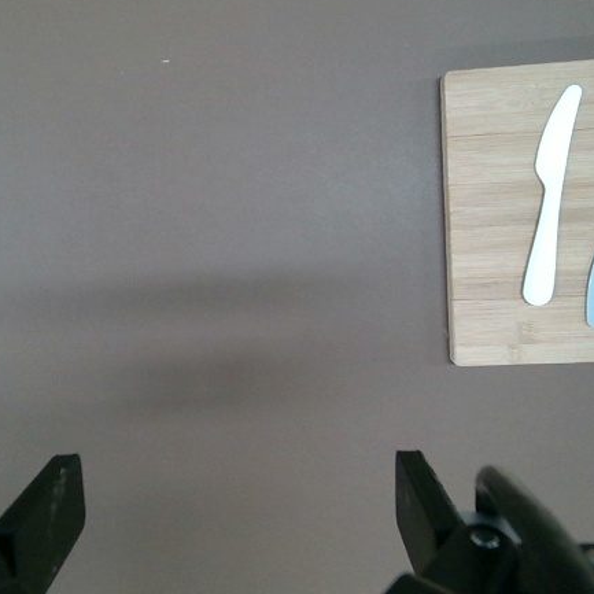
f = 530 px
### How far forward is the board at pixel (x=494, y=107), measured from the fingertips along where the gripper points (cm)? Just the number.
27.2

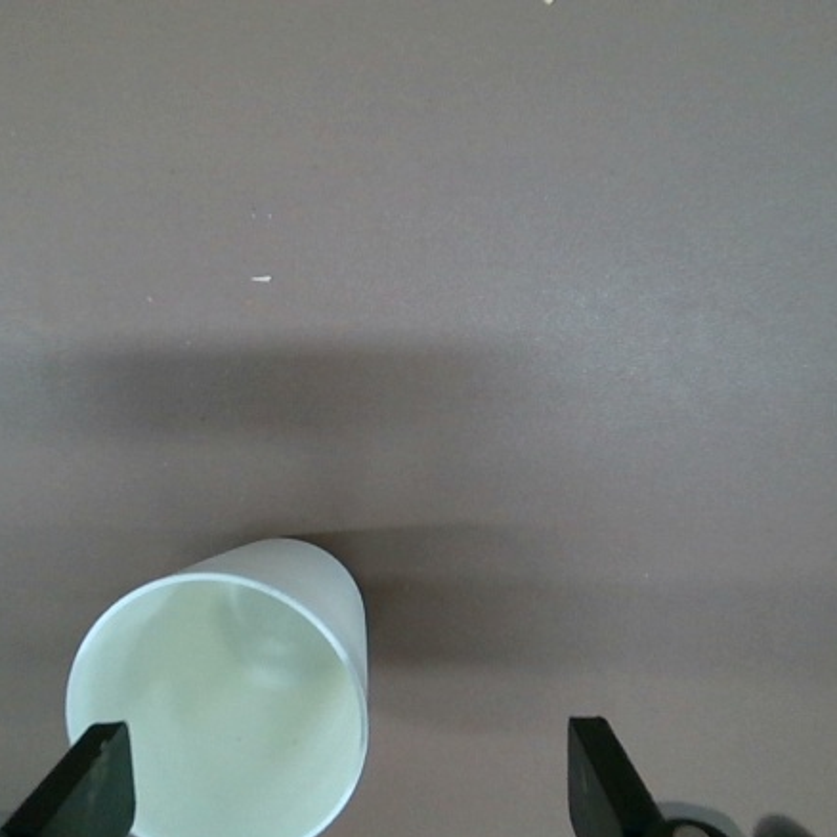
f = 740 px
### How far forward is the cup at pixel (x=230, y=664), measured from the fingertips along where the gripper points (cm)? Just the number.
9.5

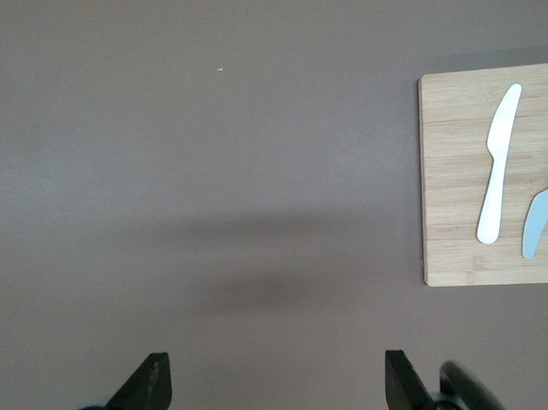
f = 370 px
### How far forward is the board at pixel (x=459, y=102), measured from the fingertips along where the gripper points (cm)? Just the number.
25.2

